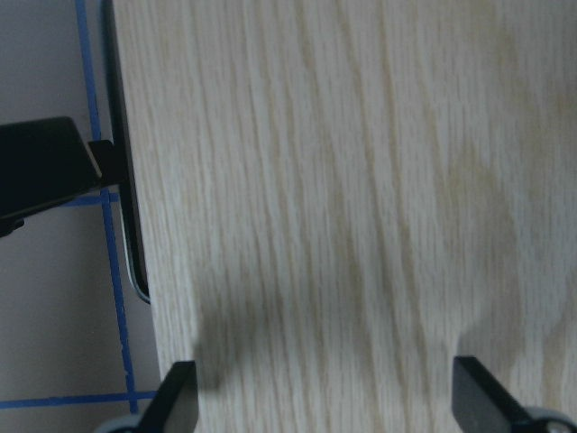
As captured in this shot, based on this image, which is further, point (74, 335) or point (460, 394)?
point (74, 335)

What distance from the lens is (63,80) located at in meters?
0.464

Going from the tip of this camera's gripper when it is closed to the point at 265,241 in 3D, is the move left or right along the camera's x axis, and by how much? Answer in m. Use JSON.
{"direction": "left", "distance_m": 0.021}

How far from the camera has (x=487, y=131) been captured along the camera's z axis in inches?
5.76

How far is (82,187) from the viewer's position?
191mm

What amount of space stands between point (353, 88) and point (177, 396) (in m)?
0.116

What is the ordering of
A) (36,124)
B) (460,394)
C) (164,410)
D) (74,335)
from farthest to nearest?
(74,335) > (36,124) > (460,394) > (164,410)

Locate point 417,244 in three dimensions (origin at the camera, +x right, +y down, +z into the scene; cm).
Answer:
(4.6, 0.9, 15.2)

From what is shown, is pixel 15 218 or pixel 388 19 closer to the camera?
pixel 388 19

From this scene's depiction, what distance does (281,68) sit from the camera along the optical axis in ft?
0.493

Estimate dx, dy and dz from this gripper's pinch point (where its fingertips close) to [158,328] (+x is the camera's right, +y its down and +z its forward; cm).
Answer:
(-6.3, -1.5, 0.1)

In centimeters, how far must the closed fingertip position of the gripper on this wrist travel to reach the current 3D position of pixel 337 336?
1.5

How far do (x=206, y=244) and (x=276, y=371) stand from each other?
0.055m

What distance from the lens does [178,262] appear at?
6.23 inches

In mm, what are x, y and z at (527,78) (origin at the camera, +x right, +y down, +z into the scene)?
(82, -48, 144)

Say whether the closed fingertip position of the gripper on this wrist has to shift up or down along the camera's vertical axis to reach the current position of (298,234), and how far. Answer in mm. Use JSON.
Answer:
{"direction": "up", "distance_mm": 52}

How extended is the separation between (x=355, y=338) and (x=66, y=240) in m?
0.430

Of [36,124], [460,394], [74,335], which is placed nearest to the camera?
[460,394]

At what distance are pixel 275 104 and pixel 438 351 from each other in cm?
10.9

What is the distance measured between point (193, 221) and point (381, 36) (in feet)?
0.311

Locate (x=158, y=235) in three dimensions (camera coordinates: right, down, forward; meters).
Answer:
(-0.050, 0.007, 0.159)

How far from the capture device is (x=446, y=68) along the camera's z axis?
0.478ft

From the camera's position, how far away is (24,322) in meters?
0.488

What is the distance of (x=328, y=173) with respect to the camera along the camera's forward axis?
0.500 feet

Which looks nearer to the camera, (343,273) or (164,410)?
(164,410)

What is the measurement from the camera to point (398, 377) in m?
0.156

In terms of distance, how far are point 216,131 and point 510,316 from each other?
126 millimetres
